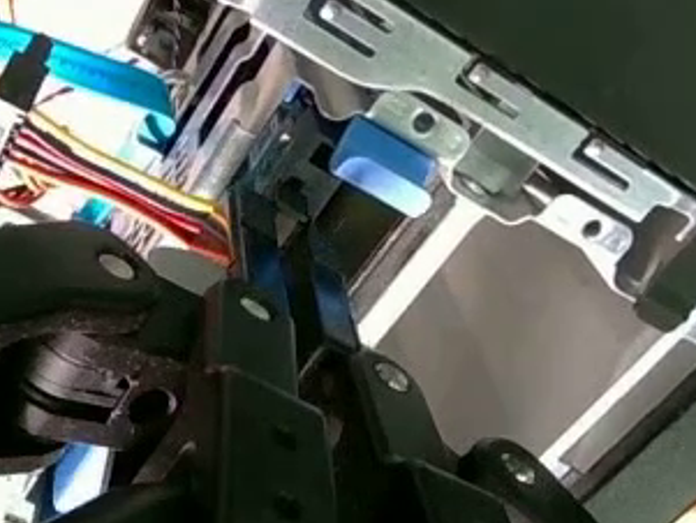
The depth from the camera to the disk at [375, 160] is fifteen centimetres.
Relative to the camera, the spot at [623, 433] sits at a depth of seventeen centimetres.
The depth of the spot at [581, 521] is twelve centimetres.
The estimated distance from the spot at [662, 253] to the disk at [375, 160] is five centimetres.
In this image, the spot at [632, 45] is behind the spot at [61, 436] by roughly two centimetres.
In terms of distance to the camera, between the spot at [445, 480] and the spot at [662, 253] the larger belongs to the spot at [662, 253].
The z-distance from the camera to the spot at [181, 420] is ten centimetres.
